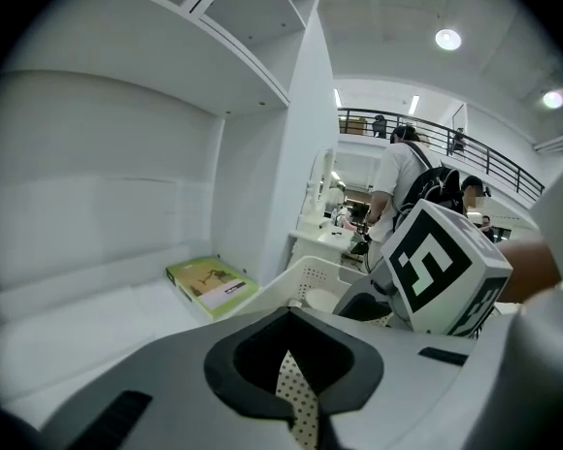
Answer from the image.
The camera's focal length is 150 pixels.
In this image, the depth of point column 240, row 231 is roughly 43.0 cm.
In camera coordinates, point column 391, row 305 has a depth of 10.2 cm.
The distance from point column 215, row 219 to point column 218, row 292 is 25.2 cm.
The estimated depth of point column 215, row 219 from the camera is 48.1 cm.
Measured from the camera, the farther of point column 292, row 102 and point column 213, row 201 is point column 213, row 201.
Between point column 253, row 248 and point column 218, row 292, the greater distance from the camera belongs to point column 253, row 248.
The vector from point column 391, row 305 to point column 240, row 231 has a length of 40.1 cm.
